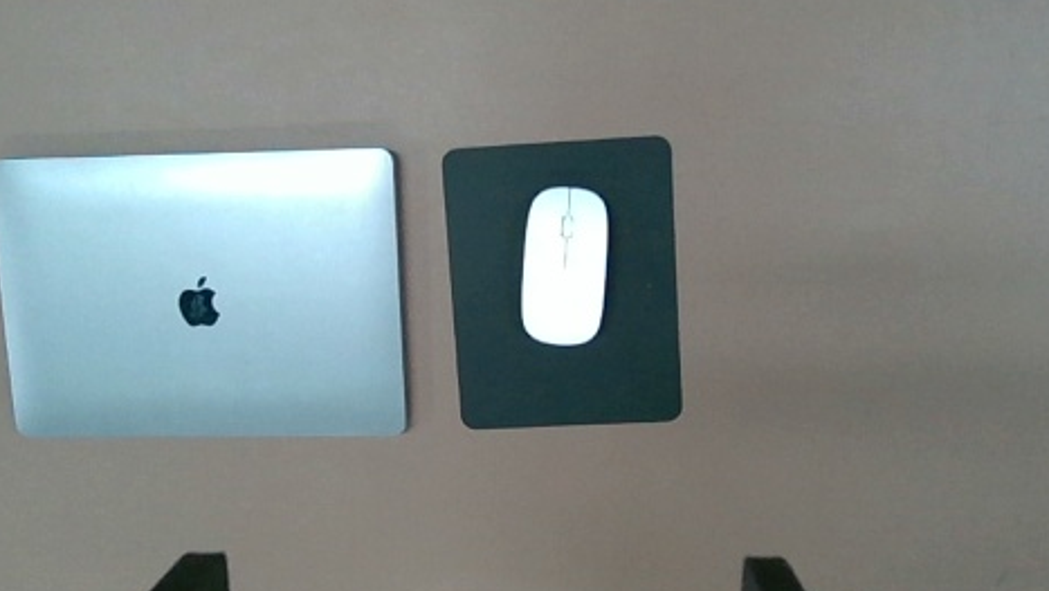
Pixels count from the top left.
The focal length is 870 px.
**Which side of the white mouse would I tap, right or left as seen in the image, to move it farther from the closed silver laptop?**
left

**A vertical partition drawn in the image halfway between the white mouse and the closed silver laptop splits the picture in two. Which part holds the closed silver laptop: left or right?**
left

